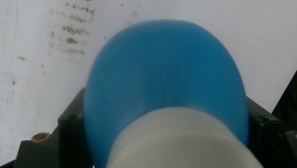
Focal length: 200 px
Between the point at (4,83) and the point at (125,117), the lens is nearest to the point at (125,117).
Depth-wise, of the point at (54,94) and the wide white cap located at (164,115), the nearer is the wide white cap located at (164,115).
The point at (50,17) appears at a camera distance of 204 mm.
